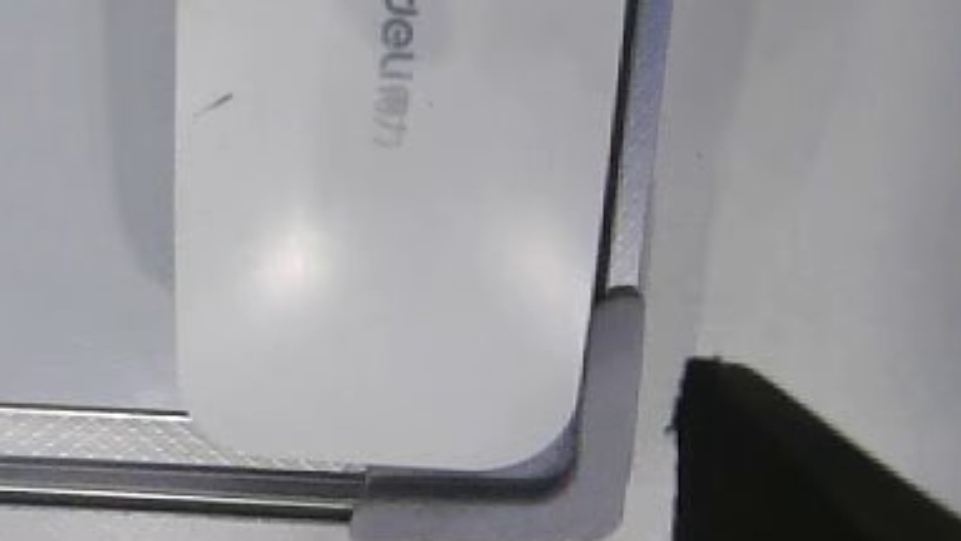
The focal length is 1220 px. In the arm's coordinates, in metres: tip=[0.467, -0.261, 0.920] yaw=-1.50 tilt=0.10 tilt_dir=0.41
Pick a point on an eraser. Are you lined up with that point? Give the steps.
Eraser: at (389, 56)
Going straight down, the gripper lands at: (313, 186)
Offset right in the image ≈ 0.012 m
Offset up in the image ≈ 0.021 m
Image right, in the arm's axes = (cos(yaw), sin(yaw)) = (cos(-1.50), sin(-1.50)) = (0.071, -0.997)
Image up, in the arm's axes = (-sin(yaw), cos(yaw)) = (0.997, 0.071)
Move = offset right × image right + offset up × image up = 0.012 × (0.071, -0.997) + 0.021 × (0.997, 0.071) = (0.022, -0.010) m
Goal = tip + move = (0.467, -0.261) + (0.022, -0.010) = (0.489, -0.271) m
Length of the move = √(0.022² + (-0.010)²) = 0.024 m
Lined up (within 0.02 m)? 0.024 ≥ 0.02, so no
